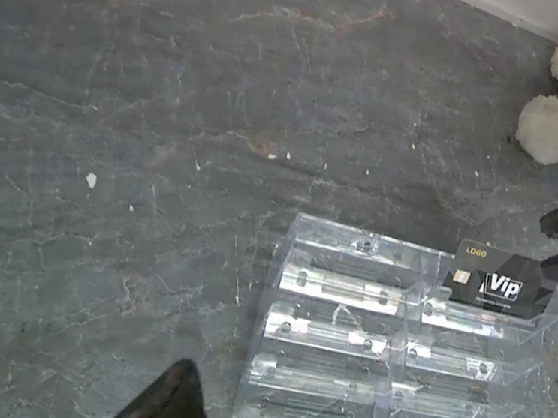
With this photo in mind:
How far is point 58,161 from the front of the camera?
16.79 inches

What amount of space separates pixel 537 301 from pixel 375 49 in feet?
0.945

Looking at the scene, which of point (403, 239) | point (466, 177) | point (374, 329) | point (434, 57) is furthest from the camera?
point (434, 57)

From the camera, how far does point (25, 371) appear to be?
1.256 ft

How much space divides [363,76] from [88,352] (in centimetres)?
30.4

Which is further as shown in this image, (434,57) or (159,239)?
(434,57)

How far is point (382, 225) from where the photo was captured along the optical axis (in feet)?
1.479

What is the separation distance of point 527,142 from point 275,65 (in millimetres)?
262

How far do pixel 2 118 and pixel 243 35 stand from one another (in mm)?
191

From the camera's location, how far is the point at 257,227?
1.422 feet

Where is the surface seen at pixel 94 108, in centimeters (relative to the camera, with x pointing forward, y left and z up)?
(44.4, 13.7, 7.8)

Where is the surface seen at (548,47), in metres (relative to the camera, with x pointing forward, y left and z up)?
(0.569, -0.342, 0.190)

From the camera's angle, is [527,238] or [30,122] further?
[527,238]

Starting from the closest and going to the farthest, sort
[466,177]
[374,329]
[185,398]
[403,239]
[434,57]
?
1. [185,398]
2. [374,329]
3. [403,239]
4. [466,177]
5. [434,57]

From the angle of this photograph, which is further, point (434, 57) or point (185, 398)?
point (434, 57)

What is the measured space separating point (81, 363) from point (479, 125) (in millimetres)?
386

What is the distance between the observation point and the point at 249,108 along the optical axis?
46.6cm

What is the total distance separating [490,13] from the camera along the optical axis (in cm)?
59.6

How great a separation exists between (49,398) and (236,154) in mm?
188

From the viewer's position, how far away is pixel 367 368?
0.411 meters

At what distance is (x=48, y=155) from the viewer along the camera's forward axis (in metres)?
0.427

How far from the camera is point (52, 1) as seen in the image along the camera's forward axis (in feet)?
1.538

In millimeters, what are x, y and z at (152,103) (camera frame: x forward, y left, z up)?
(452, 98, 84)
